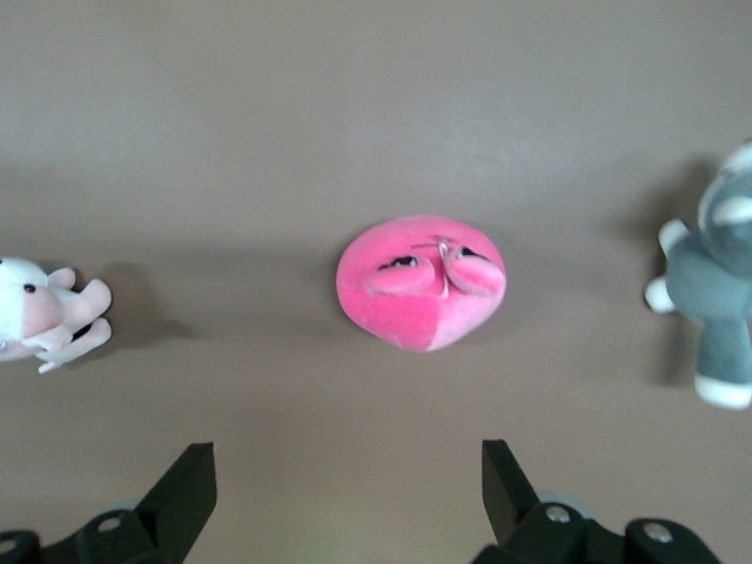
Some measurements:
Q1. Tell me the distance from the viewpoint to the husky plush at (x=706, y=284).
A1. Estimated at 48.9 cm.

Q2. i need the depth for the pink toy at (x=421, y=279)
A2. Roughly 39.6 cm from the viewpoint.

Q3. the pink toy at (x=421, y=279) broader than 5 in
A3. Yes.

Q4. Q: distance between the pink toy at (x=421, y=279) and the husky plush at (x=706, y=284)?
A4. Estimated: 33.3 cm.

